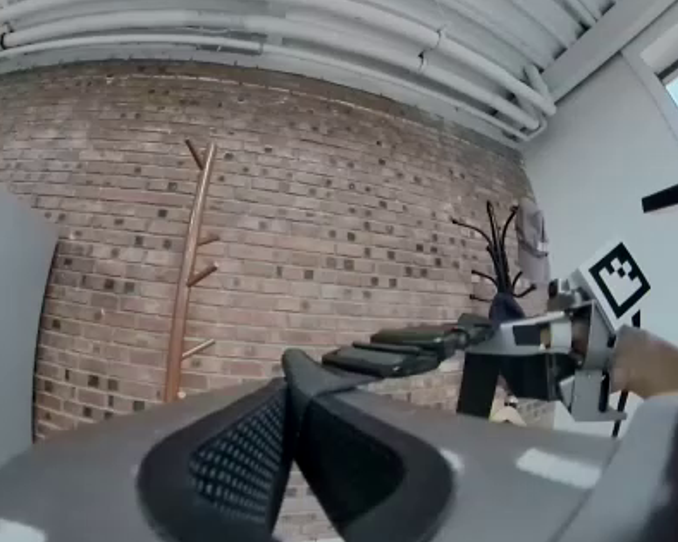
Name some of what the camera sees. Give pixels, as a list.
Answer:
- mesh-lined strap (258, 463)

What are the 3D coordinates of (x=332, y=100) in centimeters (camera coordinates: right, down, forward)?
(-0.4, -89.5, 121.3)

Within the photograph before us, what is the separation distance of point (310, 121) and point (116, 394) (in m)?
1.404

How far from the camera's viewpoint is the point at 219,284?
84.0cm

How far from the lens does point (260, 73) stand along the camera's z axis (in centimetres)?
110.2

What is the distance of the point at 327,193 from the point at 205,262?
57.3 cm

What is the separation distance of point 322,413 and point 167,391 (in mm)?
565

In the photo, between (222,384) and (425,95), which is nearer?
(222,384)

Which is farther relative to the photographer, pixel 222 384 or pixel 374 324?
pixel 374 324

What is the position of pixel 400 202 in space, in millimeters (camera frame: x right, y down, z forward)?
(291, -319, 1199)

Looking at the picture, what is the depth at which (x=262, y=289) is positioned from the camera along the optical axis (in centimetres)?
89.2

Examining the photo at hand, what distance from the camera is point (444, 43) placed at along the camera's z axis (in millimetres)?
987

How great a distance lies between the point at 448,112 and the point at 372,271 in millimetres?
1294

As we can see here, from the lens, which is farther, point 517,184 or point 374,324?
point 517,184

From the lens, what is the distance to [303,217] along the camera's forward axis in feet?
3.300

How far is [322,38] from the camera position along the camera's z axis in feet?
3.075

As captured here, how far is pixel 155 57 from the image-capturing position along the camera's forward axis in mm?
904

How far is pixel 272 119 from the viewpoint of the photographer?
105.8 cm
